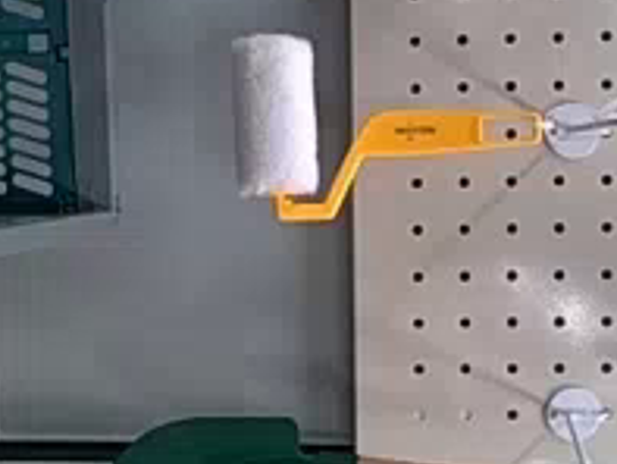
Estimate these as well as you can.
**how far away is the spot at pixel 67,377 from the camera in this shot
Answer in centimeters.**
48.8

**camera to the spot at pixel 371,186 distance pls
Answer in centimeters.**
42.2

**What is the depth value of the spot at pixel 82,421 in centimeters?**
48.8

